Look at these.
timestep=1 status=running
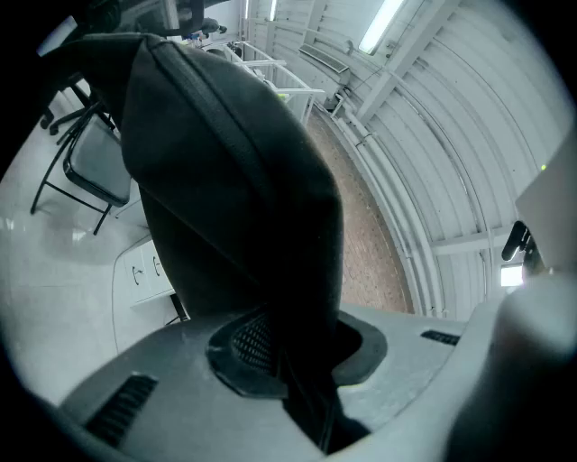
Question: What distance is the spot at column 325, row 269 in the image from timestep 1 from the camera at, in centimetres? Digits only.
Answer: 7

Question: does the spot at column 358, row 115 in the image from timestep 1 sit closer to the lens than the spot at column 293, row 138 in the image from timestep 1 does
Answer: Nope

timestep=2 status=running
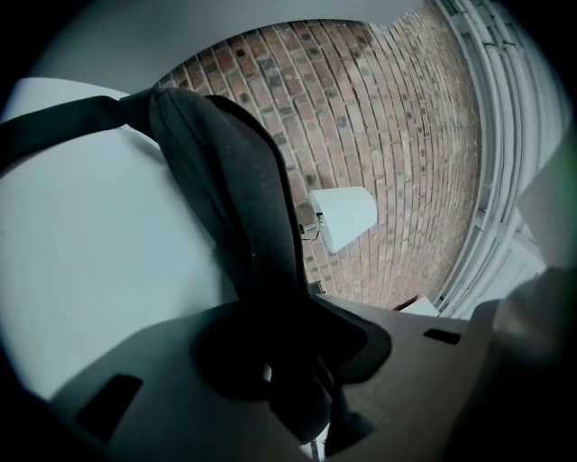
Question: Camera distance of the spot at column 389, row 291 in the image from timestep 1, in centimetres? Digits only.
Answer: 142

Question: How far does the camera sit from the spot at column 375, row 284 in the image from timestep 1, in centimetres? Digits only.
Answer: 140

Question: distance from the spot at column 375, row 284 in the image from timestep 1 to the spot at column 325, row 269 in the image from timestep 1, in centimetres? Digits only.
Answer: 178

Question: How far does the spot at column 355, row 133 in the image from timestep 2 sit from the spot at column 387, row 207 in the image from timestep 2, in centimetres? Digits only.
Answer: 38

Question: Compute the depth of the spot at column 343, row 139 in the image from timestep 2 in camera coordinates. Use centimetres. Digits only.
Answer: 43

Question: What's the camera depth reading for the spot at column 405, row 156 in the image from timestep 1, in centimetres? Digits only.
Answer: 132

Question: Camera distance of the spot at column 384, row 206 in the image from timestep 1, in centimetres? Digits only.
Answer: 156

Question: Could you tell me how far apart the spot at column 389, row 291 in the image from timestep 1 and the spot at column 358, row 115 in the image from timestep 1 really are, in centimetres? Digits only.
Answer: 239

